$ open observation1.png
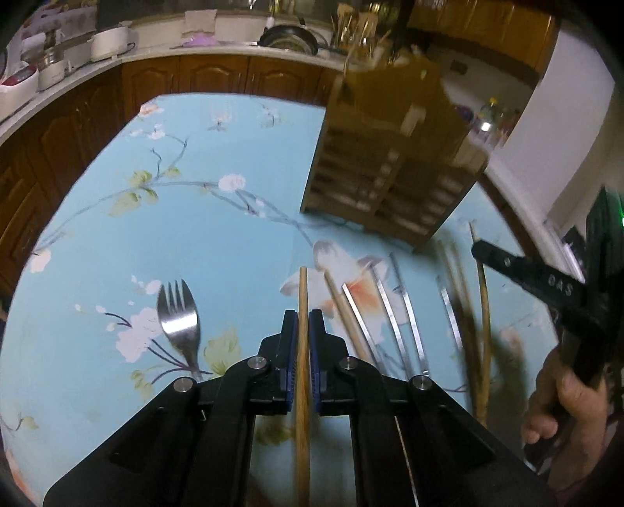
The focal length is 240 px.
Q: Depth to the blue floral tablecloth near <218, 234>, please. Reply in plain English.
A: 20.4 centimetres, roughly.
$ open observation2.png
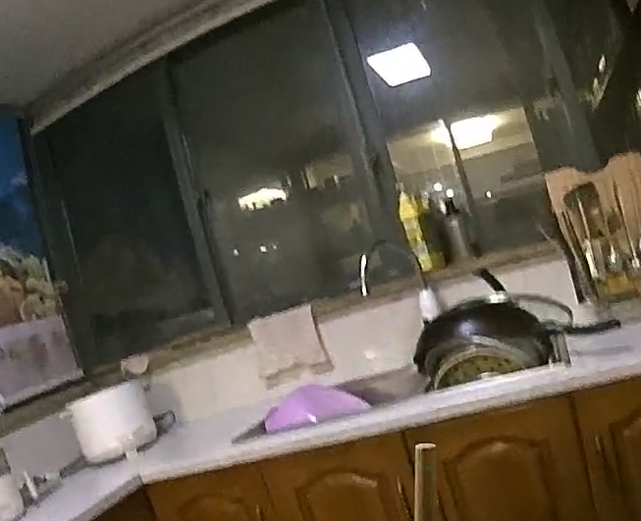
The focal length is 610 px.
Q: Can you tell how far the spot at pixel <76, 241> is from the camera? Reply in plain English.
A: The spot at pixel <76, 241> sits about 236.8 centimetres away.
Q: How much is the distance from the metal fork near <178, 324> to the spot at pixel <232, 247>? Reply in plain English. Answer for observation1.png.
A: approx 8.0 centimetres
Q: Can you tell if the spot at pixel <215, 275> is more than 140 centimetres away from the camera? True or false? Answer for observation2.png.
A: True.
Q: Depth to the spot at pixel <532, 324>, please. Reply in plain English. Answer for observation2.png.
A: I'd estimate 126.7 centimetres.
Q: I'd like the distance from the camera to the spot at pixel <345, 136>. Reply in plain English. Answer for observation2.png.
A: Looks like 199.2 centimetres.
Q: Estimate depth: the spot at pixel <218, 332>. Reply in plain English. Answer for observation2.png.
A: It's about 207.3 centimetres away.
